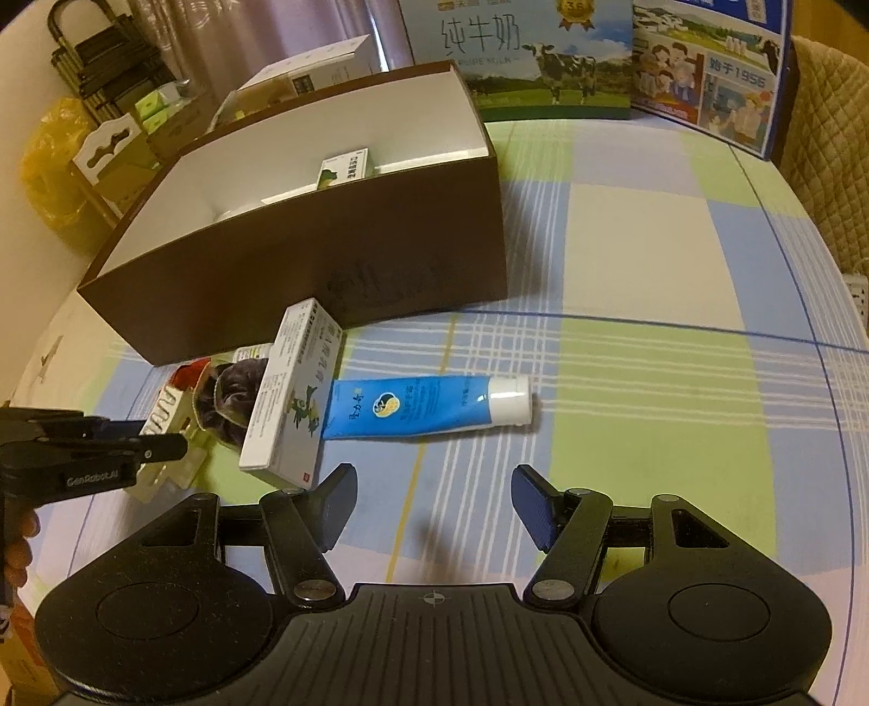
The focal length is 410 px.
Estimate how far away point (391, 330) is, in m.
0.298
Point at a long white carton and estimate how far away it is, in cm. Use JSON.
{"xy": [282, 440], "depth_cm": 22.2}
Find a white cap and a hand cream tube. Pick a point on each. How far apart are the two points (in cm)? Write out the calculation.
White cap: at (508, 393), depth ≈ 22.0 cm
Hand cream tube: at (439, 403), depth ≈ 23.5 cm
Gap in the image plane ≈ 3.8 cm
Depth gap = 23.5 − 22.0 = 1.5 cm
Total distance = √(gap in the image plane² + depth gap²) = √(3.8² + 1.5²) = 4.1 cm
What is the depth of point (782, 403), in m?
0.202
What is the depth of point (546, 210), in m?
0.340
